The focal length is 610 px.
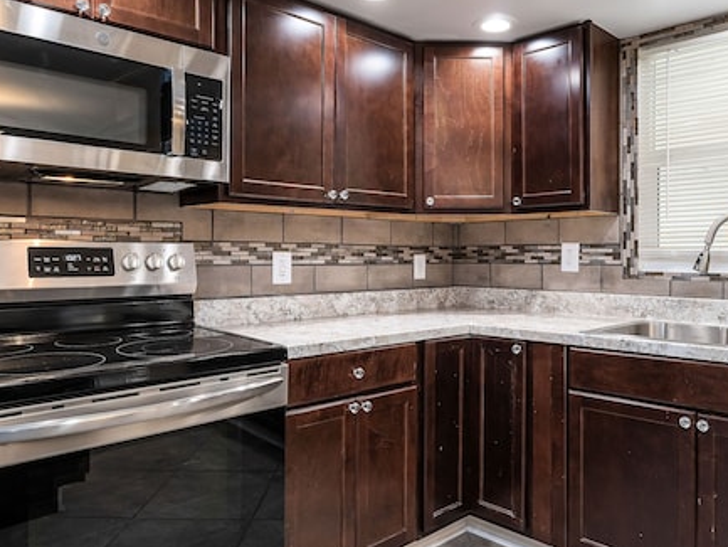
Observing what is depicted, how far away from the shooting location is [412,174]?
8.43 ft

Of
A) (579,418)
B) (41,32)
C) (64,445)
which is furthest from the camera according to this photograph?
(579,418)

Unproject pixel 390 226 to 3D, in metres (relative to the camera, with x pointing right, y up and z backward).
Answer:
(0.13, 0.22, -2.90)

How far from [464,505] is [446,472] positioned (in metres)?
0.18

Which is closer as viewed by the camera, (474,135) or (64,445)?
(64,445)

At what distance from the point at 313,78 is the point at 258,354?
3.49ft

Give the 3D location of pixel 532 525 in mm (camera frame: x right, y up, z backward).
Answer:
(606, -906, -2176)

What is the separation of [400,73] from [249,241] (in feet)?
3.06

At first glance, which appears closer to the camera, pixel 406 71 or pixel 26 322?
pixel 26 322

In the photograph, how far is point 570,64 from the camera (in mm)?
2376

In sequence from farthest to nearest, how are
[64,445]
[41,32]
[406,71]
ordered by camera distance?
1. [406,71]
2. [41,32]
3. [64,445]

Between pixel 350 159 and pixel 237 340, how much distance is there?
859 millimetres

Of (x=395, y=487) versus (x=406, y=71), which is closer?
(x=395, y=487)

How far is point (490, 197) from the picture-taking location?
2579 mm

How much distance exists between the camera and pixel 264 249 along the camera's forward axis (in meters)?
2.47

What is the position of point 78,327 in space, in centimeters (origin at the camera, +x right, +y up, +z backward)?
(-87, -16, -199)

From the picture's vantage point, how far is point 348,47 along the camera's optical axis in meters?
2.36

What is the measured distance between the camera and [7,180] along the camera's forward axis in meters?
1.91

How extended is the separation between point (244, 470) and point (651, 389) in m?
1.23

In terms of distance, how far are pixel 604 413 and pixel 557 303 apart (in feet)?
2.69

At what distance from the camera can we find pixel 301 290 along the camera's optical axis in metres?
2.58

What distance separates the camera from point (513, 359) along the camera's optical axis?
2201 mm

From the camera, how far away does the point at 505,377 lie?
2.23 meters
